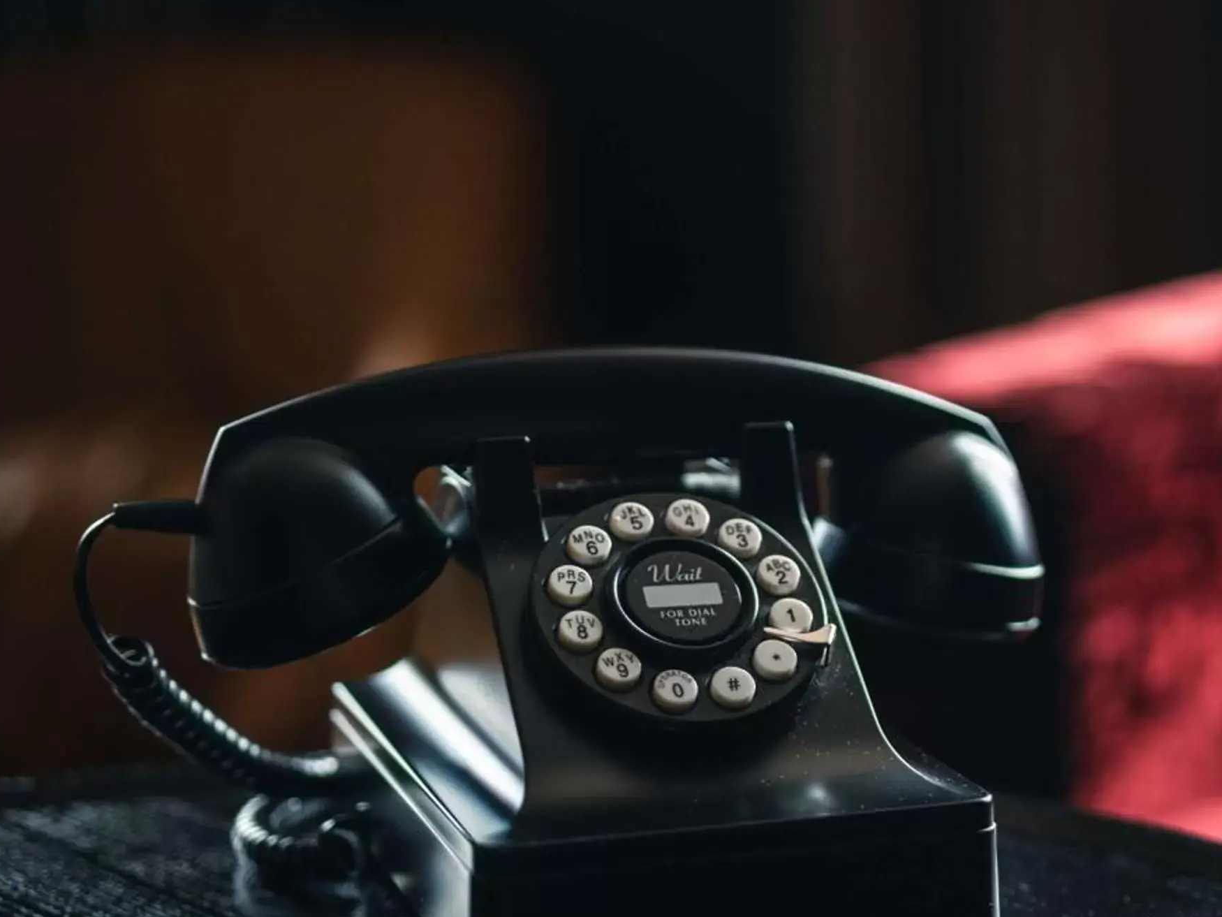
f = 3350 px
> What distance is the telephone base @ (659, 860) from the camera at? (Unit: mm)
Somewhere near 842 mm.
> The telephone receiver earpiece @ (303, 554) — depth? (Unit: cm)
It's 88.7 cm away.
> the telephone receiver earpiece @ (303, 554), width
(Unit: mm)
Looks like 67 mm.
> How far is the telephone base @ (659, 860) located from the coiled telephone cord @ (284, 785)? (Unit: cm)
About 20.5 cm, straight-line.
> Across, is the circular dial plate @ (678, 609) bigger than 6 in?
no
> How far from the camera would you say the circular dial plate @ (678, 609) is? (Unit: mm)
891 mm or so.
